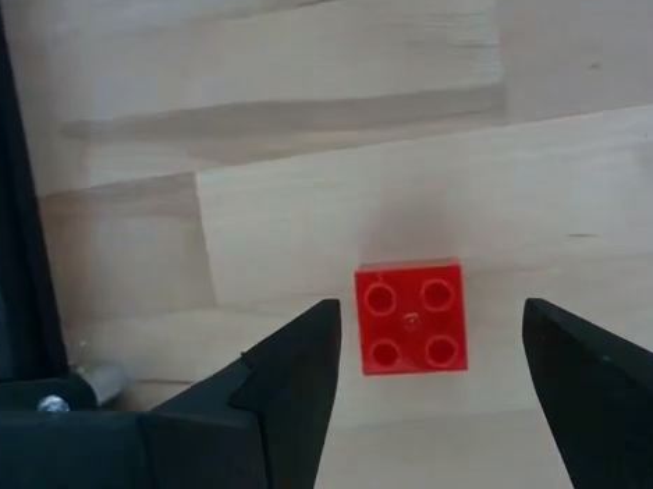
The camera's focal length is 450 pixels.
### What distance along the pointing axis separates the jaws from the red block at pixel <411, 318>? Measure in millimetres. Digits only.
21

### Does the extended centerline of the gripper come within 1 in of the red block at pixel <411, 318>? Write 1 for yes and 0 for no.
1

